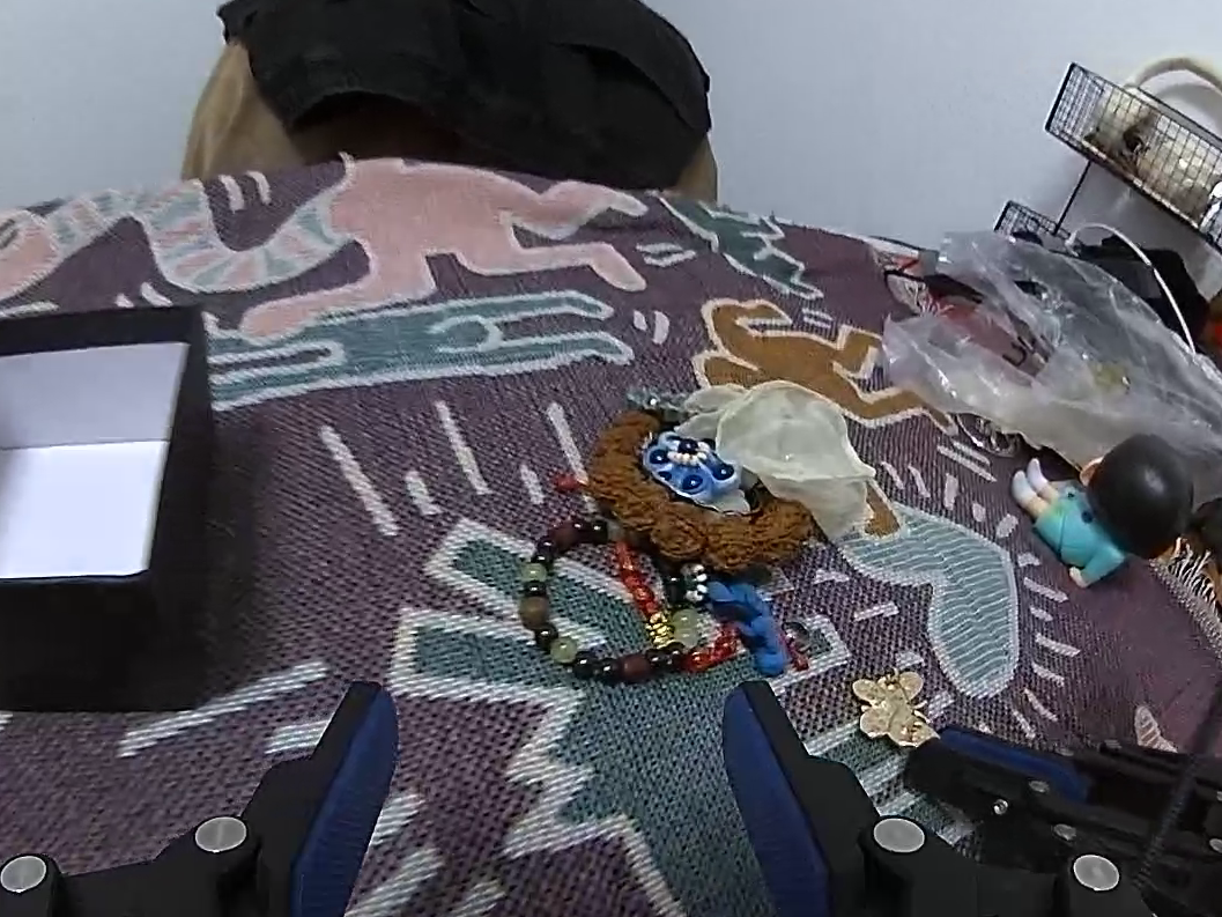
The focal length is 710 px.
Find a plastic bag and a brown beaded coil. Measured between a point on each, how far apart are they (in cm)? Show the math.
Plastic bag: at (783, 434), depth ≈ 25.8 cm
Brown beaded coil: at (687, 533), depth ≈ 23.3 cm
Difference across the image ≈ 5.6 cm
Depth difference = 25.8 − 23.3 = 2.5 cm
Total distance = √(difference across the image² + depth difference²) = √(5.6² + 2.5²) = 6.1 cm
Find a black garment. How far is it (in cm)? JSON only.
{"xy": [546, 68], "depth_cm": 57.4}
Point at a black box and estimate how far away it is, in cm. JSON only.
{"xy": [19, 538], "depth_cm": 19.5}
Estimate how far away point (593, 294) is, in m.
0.391
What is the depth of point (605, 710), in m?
0.209
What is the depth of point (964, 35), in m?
0.737
